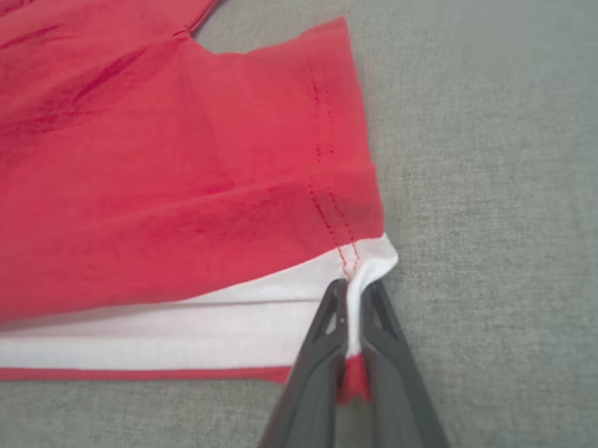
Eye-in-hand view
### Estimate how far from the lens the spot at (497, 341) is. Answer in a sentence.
The spot at (497, 341) sits about 7.6 cm away.

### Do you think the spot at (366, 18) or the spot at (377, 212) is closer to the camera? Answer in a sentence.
The spot at (377, 212) is in front.

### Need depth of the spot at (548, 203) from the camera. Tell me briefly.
Somewhere near 8.7 cm.

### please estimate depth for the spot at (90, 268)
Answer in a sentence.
That's 12.8 cm.

